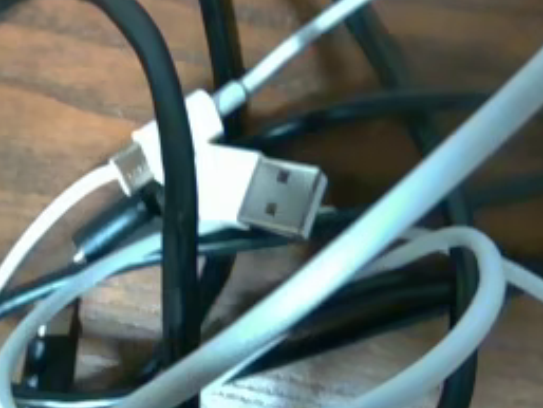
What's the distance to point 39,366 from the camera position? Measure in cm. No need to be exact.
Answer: Maybe 15 cm.
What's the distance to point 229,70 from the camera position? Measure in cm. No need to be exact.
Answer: Maybe 15 cm.
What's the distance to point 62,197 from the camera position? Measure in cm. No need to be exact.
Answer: Maybe 15 cm.
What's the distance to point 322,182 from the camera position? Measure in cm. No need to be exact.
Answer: Maybe 12 cm.
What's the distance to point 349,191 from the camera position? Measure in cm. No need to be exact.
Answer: Maybe 14 cm.
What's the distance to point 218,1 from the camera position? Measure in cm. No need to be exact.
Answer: Maybe 15 cm.
